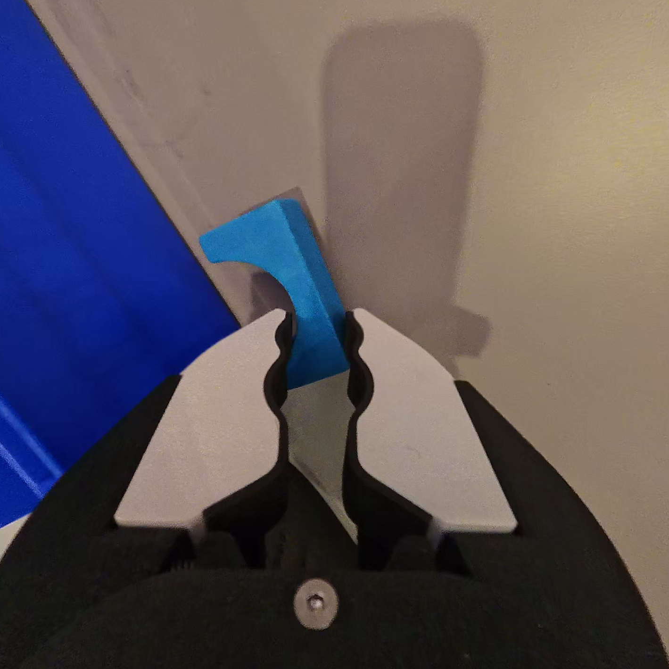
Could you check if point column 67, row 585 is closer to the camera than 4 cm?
no
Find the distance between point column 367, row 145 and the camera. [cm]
13.0
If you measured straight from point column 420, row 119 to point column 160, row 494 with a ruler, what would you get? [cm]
12.5
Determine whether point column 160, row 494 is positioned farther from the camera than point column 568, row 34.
no
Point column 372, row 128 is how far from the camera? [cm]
12.8
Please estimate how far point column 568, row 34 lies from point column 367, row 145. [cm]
5.9
